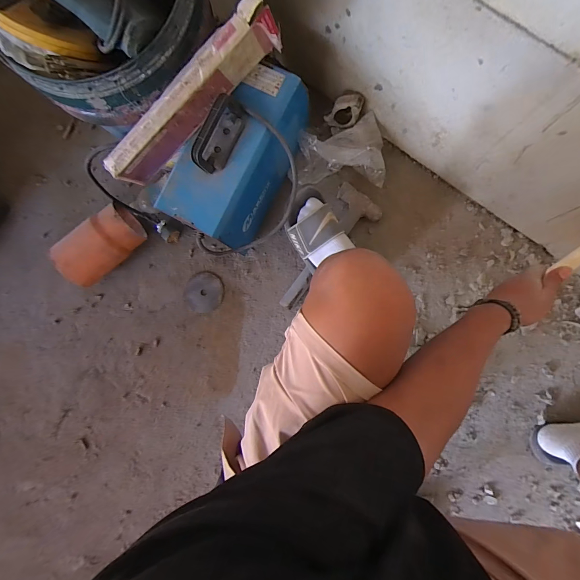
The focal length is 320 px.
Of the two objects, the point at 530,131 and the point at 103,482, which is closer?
the point at 530,131

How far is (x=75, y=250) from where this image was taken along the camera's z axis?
0.645 metres

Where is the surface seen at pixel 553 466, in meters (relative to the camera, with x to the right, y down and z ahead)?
(0.561, 0.376, 0.677)

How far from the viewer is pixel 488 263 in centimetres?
72.5

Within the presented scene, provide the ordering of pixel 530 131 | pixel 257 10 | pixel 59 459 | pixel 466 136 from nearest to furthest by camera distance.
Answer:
1. pixel 257 10
2. pixel 530 131
3. pixel 466 136
4. pixel 59 459

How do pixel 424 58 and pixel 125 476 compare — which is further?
pixel 125 476

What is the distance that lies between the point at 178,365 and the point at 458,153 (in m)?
0.747

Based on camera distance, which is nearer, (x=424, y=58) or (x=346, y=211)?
(x=424, y=58)

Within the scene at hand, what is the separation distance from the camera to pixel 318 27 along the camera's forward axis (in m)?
0.588

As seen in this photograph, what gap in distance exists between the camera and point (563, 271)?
17.01 inches

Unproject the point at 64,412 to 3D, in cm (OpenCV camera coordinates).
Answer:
(-50.0, 27.2, 70.6)

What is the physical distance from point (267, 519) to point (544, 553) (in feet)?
1.304

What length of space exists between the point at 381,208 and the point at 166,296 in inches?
21.58

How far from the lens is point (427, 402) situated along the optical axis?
11.15 inches

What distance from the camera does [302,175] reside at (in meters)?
0.740

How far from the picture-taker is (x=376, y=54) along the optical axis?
55.6 centimetres

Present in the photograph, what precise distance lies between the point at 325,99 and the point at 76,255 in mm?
658

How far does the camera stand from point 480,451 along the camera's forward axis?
2.283 feet

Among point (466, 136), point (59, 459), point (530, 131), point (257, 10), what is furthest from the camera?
point (59, 459)

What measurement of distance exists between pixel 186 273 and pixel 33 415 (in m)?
0.451

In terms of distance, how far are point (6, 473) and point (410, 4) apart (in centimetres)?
112.3

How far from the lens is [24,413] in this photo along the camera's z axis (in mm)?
704

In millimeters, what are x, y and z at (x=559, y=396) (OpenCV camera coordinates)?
(586, 232, 690)
